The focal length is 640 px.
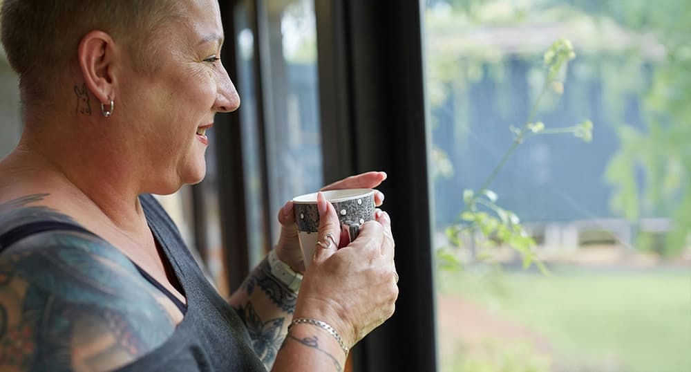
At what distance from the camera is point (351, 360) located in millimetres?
1426

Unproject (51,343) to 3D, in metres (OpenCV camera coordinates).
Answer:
(-0.29, 0.15, 0.63)

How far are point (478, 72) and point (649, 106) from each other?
0.39m

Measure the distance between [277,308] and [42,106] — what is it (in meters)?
0.55

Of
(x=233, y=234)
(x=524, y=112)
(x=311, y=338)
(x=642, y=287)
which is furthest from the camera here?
(x=233, y=234)

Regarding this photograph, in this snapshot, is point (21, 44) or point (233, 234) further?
point (233, 234)

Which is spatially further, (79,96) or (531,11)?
(531,11)

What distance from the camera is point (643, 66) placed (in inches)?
36.3

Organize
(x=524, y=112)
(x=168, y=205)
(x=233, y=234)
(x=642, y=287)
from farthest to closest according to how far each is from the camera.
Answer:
(x=168, y=205)
(x=233, y=234)
(x=524, y=112)
(x=642, y=287)

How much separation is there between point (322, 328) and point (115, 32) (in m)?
0.45

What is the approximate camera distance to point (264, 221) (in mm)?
2502

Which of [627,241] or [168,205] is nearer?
[627,241]

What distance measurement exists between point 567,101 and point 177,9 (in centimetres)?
64

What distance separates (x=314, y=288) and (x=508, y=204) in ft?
1.76

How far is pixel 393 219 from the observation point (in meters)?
1.37

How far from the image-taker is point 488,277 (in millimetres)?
1305

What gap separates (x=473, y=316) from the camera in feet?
4.49

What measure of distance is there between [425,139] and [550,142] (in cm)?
29

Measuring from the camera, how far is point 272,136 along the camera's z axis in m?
2.45

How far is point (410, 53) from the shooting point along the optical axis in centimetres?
133

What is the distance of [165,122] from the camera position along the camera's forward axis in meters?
0.84

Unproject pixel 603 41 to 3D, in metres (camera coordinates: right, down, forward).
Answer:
(0.40, -0.22, 0.99)

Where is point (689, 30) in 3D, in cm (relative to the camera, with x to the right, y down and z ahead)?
(45, -20, 85)
